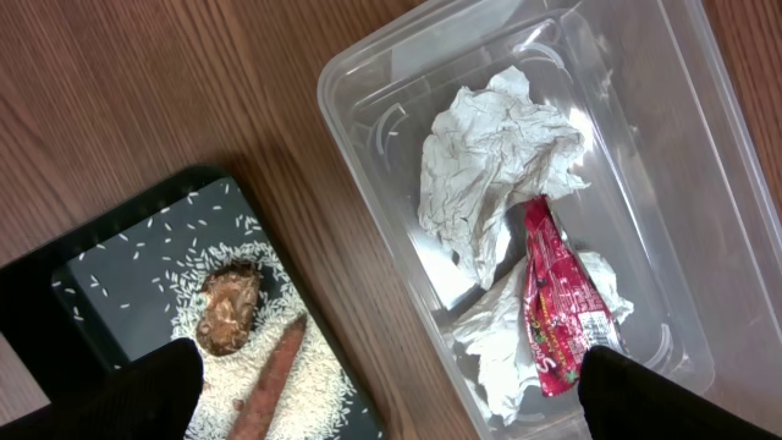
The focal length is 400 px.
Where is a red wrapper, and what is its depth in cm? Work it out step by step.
Location: (568, 318)
Edges: (523, 302), (593, 284)
Size in the image = sqrt((593 - 523)^2 + (302 - 284)^2) = 72 px
Actual size ≈ 4.8 cm
Depth = focal length * actual size / size in the image = 400 * 4.8 / 72 = 26.7 cm
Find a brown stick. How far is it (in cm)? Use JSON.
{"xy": [253, 421], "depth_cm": 28.7}
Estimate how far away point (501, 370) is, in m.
0.291
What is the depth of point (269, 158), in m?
0.293
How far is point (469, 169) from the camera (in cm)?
28.3
